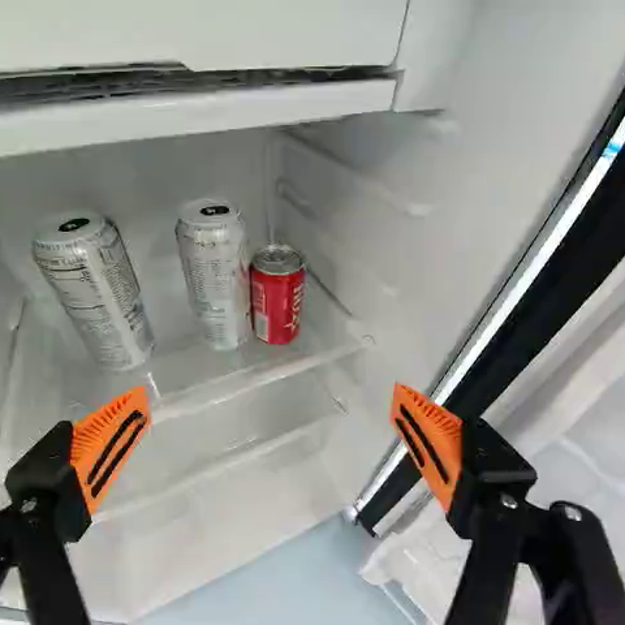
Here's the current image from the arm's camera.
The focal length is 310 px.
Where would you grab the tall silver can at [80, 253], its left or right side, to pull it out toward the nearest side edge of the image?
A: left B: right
A

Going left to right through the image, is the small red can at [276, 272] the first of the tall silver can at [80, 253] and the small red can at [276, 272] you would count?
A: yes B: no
B

